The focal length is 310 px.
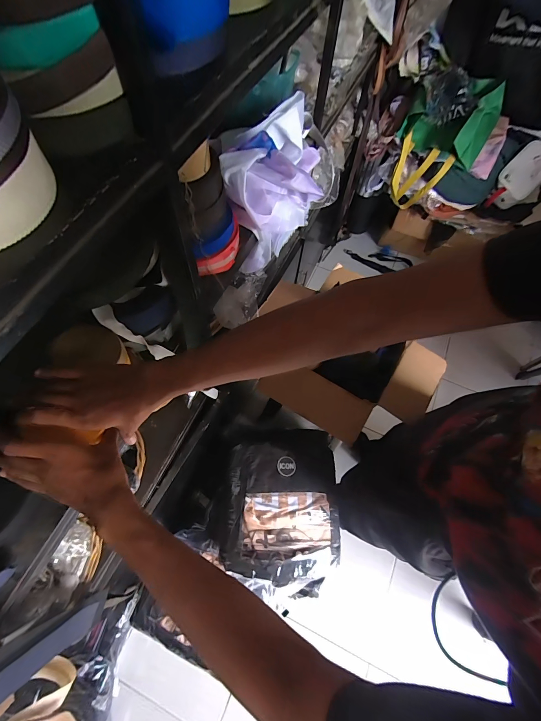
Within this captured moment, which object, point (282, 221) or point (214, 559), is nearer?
point (282, 221)

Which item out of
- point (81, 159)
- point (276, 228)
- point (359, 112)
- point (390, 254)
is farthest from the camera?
point (390, 254)

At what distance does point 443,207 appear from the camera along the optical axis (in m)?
1.579

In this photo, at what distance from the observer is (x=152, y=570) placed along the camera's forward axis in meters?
0.277

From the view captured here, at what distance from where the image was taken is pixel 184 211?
0.440 m

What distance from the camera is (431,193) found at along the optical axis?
4.981 feet

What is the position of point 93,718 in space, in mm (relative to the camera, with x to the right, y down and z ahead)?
(-483, 974, 770)

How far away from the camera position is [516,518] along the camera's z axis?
0.275 meters

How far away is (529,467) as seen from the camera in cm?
29.0

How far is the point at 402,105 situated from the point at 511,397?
1.489 m

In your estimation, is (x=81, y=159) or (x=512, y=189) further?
(x=512, y=189)

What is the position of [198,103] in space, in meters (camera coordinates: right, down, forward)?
(-0.078, -0.270, 0.338)

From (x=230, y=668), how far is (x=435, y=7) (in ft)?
5.690

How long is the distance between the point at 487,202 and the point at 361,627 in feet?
6.179

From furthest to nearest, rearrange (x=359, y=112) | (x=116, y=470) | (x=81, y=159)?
(x=359, y=112) → (x=116, y=470) → (x=81, y=159)

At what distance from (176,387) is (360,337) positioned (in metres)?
0.201

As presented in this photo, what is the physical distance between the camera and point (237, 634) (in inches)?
9.78

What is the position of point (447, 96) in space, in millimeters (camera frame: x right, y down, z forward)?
(729, -1088, 1371)

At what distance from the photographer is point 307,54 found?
0.692 meters

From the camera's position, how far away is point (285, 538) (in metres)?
0.741

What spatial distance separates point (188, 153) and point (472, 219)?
1.721 m

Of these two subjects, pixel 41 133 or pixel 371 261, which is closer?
pixel 41 133

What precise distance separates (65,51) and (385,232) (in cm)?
188.9
